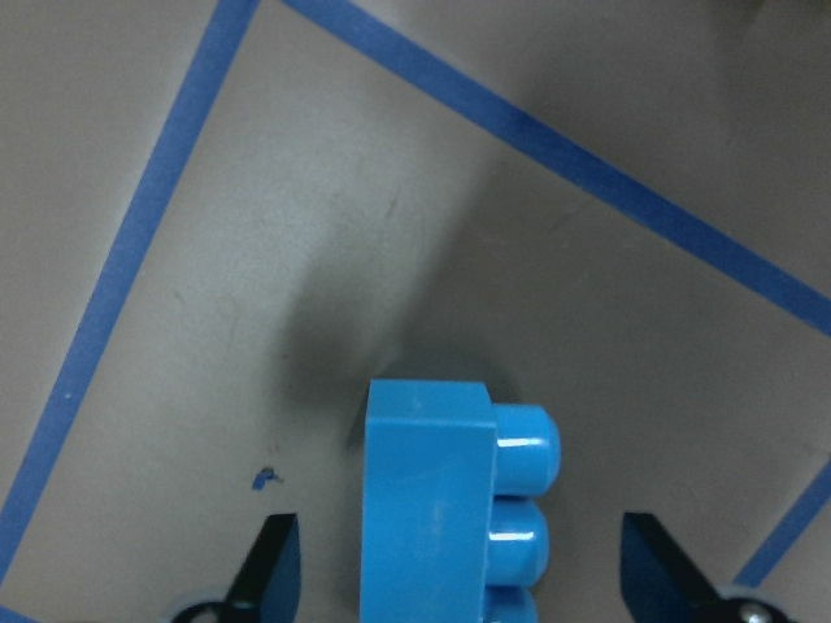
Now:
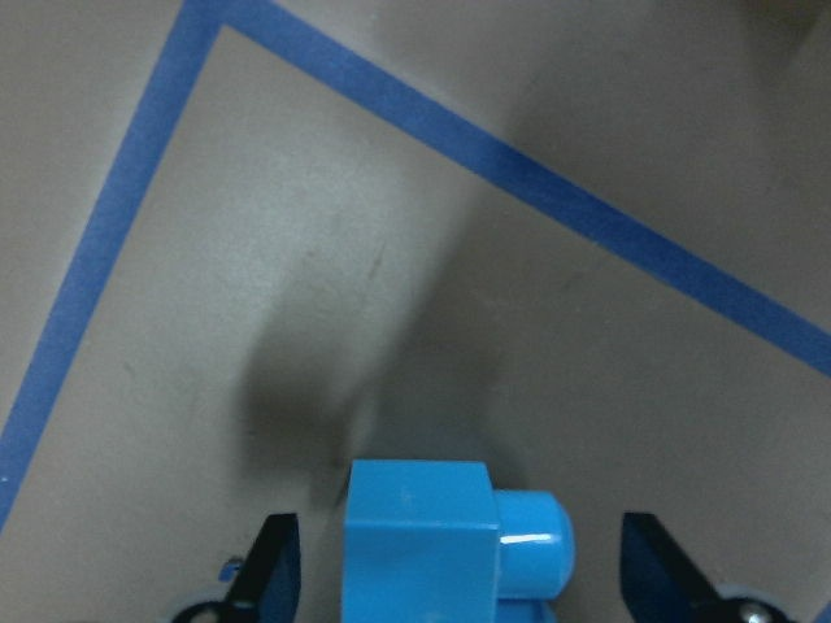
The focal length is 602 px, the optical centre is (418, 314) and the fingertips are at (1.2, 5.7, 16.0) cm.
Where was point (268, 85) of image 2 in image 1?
[302, 45]
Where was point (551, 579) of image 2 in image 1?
[540, 475]
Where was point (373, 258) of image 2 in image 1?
[389, 200]
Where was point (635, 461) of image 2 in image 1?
[614, 383]
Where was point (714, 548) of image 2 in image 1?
[684, 465]
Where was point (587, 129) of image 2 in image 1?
[574, 86]
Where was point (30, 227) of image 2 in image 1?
[96, 170]
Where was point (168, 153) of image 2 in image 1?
[216, 106]
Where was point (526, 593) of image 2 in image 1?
[518, 489]
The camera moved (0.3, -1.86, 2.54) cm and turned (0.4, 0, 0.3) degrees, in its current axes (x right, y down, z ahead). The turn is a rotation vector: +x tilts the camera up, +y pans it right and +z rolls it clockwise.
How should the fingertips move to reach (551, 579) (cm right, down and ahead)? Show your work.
Match in image 1: (540, 475)
Lens distortion: small
Without the rotation = (540, 475) rotated by (-0.4, 0, -0.3) degrees = (541, 479)
Shift in y = 479 - 579 = -100 px
Pixels from centre = 479 - 314 = 165 px
Depth = (focal length * move down - pixels from centre * move ahead) / shift = (602 * (-1.86) - 165 * 2.54) / (-100) = (-1119.72 - 419.1) / (-100) = -1538.82 / (-100) = 15.4 cm
Right of the camera = (x - centre x) * depth / focal length = (551 - 418) * 15.4 / 602 = 3.4 cm
Down from the camera = (y - centre y) * depth / focal length = (579 - 314) * 15.4 / 602 = 6.8 cm
Offset = (right, down, depth) - fingertips = (3.4, 6.8, 15.4) - (1.2, 5.7, 16.0) = (2.2, 1.1, -0.6) cm
Between the fingers? maybe
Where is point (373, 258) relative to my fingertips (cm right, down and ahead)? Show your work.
Match in image 1: (389, 200)
Lens distortion: small
Without the rotation = (389, 200) rotated by (-0.4, 0, -0.3) degrees = (388, 205)
Shift in y = 205 - 258 = -53 px
Pixels from centre = 205 - 314 = -109 px
Depth = (focal length * move down - pixels from centre * move ahead) / shift = (602 * (-1.86) - (-109) * 2.54) / (-53) = (-1119.72 - (-276.86)) / (-53) = -842.86 / (-53) = 15.9 cm
Right of the camera = (x - centre x) * depth / focal length = (373 - 418) * 15.9 / 602 = -1.2 cm
Down from the camera = (y - centre y) * depth / focal length = (258 - 314) * 15.9 / 602 = -1.5 cm
Offset = (right, down, depth) - fingertips = (-1.2, -1.5, 15.9) - (1.2, 5.7, 16.0) = (-2.4, -7.2, -0.1) cm
Between the fingers? no
